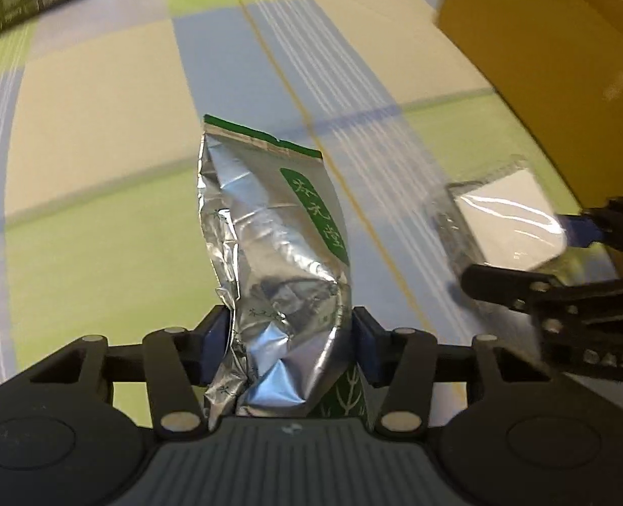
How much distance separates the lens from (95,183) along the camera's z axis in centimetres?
19.7

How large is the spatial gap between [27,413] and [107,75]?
10.41 inches

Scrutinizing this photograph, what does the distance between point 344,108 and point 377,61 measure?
7.1 cm

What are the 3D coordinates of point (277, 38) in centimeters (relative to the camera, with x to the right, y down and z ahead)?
(-2.6, -17.6, 27.3)

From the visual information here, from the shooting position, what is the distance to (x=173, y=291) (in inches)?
7.11

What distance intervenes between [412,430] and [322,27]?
0.32 m

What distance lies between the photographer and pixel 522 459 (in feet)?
0.16

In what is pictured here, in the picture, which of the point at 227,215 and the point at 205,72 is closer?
the point at 227,215

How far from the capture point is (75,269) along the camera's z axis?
175mm

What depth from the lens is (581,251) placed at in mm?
233

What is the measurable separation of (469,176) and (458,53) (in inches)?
6.17

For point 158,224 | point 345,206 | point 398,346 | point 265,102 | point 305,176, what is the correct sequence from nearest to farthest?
point 398,346 → point 305,176 → point 158,224 → point 345,206 → point 265,102

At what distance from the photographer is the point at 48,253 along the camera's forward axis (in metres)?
0.17

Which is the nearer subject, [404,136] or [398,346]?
[398,346]

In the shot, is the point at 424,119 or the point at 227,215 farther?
the point at 424,119

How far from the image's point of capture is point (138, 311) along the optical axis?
0.17 m

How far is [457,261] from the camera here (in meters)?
0.21

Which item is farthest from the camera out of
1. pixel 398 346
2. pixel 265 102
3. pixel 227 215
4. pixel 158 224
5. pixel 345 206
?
pixel 265 102

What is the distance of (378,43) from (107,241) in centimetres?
26.9

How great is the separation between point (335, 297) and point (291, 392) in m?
0.04

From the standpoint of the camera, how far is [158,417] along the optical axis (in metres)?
0.06

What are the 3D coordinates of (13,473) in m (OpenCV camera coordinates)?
(-0.045, 0.036, 0.037)

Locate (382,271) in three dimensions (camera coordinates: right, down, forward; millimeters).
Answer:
(39, 10, 203)
